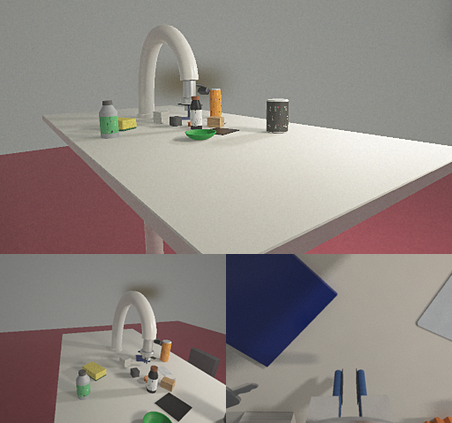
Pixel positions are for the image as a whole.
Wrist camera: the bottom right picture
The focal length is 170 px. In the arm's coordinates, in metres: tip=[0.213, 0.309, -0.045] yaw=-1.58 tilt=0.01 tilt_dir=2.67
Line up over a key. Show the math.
Key: at (228, 395)
Going straight down, the gripper lands at: (349, 360)
Gap right in the picture ≈ -0.112 m
Gap up in the picture ≈ -0.038 m
Picture right, in the arm's axes = (cos(yaw), sin(yaw)) = (cos(-1.58), sin(-1.58)) = (-0.009, -1.000)
Picture up, in the arm's axes = (-sin(yaw), cos(yaw)) = (1.000, -0.009)
Move = gap right × picture right + gap up × picture up = -0.112 × (-0.009, -1.000) + (-0.038) × (1.000, -0.009) = (-0.037, 0.112) m
Target = tip + move = (0.213, 0.309) + (-0.037, 0.112) = (0.176, 0.421) m
Length of the move = √((-0.037)² + 0.112²) = 0.118 m
Lined up before the move (within 0.02 m)? 0.118 ≥ 0.02, so no
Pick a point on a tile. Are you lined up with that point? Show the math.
Tile: at (245, 281)
Going straight down, the gripper lands at: (349, 360)
Gap right in the picture ≈ -0.064 m
Gap up in the picture ≈ 0.066 m
Picture right, in the arm's axes = (cos(yaw), sin(yaw)) = (cos(-1.58), sin(-1.58)) = (-0.009, -1.000)
Picture up, in the arm's axes = (-sin(yaw), cos(yaw)) = (1.000, -0.009)
Move = gap right × picture right + gap up × picture up = -0.064 × (-0.009, -1.000) + 0.066 × (1.000, -0.009) = (0.067, 0.063) m
Target = tip + move = (0.213, 0.309) + (0.067, 0.063) = (0.280, 0.372) m
Length of the move = √(0.067² + 0.063²) = 0.092 m
Lined up (within 0.02 m)? 0.092 ≥ 0.02, so no
